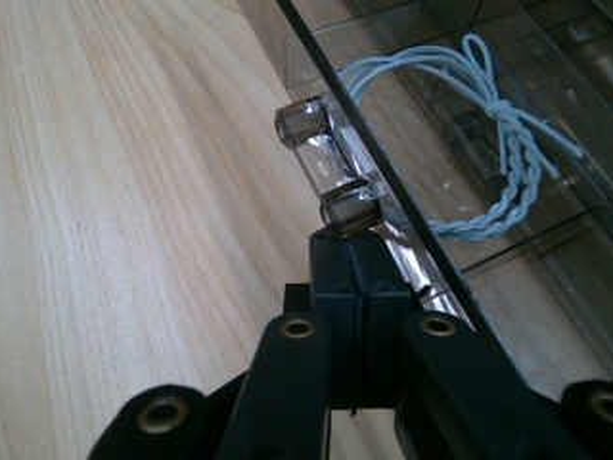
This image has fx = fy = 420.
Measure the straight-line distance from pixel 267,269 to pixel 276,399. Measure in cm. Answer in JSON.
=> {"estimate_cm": 8.8}
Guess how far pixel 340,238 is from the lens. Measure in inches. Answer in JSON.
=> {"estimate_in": 3.6}
